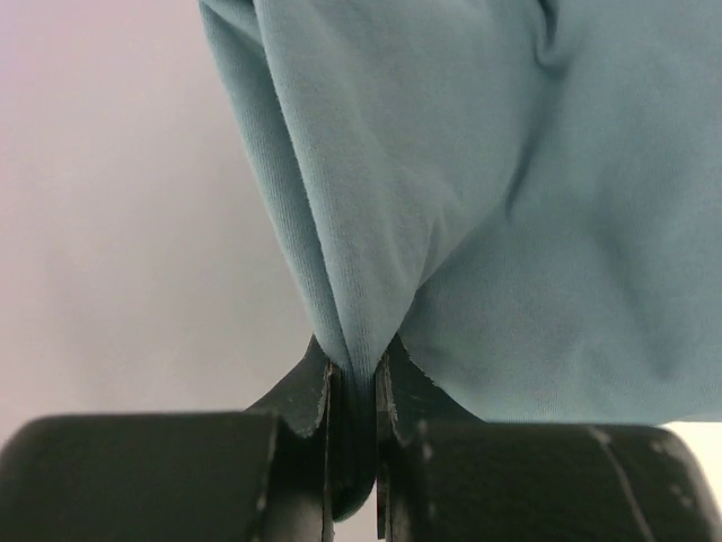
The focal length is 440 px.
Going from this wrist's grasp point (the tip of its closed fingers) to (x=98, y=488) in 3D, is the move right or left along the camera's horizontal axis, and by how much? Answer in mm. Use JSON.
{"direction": "left", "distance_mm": 17}

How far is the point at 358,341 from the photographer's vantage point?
0.345 ft

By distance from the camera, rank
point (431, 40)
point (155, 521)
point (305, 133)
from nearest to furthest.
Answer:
point (155, 521) < point (305, 133) < point (431, 40)

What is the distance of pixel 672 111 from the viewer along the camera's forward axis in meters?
0.164

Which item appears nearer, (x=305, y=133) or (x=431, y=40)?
(x=305, y=133)

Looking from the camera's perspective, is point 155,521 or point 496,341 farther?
point 496,341

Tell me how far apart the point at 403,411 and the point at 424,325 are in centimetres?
9.9

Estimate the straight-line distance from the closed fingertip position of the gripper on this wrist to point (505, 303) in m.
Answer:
0.062

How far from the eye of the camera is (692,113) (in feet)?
0.534

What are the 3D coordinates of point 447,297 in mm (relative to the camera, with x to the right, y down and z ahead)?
(32, 10, 176)

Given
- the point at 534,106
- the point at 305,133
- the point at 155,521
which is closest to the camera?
the point at 155,521

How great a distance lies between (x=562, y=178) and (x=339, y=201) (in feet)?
0.381

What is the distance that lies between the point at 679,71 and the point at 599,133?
0.033 meters

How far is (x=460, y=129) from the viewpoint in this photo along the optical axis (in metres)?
0.173

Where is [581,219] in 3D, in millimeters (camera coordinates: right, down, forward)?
(87, -22, 180)

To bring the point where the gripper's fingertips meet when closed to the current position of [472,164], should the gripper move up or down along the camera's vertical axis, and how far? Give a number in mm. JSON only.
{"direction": "up", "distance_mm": 62}

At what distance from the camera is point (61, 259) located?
20.5cm

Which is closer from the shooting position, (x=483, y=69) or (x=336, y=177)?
(x=336, y=177)

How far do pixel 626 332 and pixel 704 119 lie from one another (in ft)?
0.276

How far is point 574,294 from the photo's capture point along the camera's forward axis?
0.174m

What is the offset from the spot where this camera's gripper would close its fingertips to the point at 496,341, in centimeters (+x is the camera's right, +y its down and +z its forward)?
(5.2, 0.8, 2.3)

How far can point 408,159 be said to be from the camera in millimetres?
160

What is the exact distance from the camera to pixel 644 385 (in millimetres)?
170

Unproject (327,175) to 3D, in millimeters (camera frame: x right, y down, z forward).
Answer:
(-10, -24, 110)

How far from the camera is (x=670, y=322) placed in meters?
0.170

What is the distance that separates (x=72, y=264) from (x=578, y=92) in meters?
0.237

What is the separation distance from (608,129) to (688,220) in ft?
0.151
